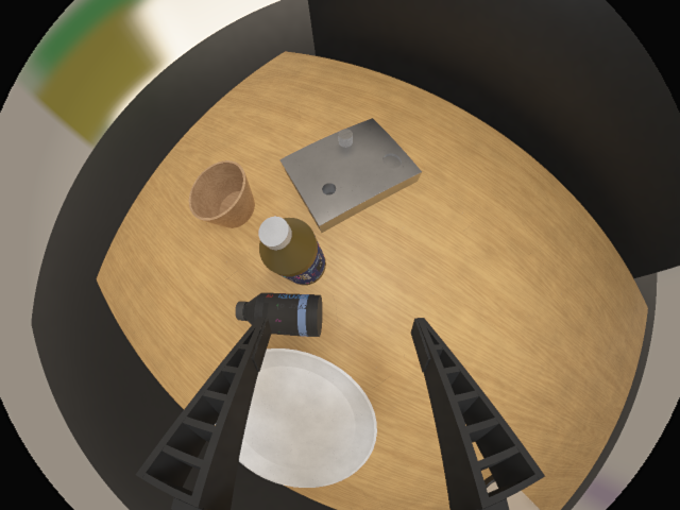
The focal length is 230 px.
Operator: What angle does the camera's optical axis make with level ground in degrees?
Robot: 76 degrees.
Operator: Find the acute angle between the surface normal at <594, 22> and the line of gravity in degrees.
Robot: 90 degrees.
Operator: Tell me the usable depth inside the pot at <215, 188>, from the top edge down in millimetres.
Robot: 75 mm.
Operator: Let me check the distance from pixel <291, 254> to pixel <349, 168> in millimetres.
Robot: 207 mm.
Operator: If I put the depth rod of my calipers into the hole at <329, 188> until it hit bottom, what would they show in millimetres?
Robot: 32 mm.
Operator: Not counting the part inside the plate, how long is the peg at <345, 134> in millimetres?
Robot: 22 mm.
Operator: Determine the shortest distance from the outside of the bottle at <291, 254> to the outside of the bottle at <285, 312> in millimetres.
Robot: 16 mm.
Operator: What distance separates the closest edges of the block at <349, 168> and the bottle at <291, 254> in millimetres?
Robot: 24 mm.
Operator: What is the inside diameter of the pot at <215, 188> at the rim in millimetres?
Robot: 101 mm.
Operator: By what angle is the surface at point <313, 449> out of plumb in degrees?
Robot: 90 degrees.
